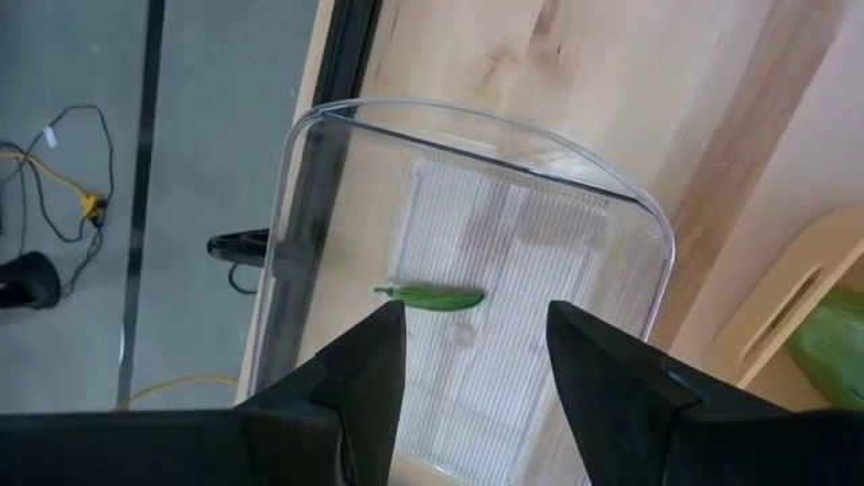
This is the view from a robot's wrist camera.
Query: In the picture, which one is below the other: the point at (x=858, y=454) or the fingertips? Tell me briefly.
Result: The point at (x=858, y=454) appears below the fingertips in the picture.
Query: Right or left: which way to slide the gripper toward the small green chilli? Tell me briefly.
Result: Left.
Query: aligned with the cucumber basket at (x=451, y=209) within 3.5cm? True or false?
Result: True.
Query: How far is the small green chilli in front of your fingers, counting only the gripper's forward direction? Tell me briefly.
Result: 15cm or so.
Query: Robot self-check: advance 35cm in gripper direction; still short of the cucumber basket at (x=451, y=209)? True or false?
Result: False.
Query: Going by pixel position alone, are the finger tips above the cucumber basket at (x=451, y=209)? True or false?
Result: False.
